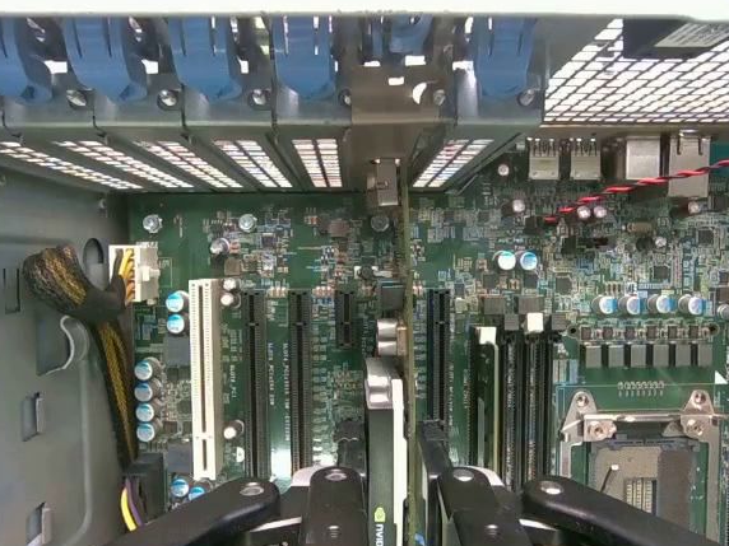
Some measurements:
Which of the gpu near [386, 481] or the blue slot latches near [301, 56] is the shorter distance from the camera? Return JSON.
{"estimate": "blue slot latches"}
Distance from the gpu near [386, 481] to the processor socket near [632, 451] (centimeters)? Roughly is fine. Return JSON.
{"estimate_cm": 14}
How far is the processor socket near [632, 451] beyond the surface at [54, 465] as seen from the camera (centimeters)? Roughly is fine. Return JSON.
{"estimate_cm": 5}
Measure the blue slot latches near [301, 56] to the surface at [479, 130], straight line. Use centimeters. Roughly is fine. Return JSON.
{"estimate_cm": 5}
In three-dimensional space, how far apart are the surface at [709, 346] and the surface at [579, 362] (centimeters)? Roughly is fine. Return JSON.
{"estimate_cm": 6}
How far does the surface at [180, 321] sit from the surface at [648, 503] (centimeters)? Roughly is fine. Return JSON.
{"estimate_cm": 23}
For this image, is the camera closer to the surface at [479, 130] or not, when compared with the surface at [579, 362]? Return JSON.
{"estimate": true}
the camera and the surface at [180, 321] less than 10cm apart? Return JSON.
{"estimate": false}
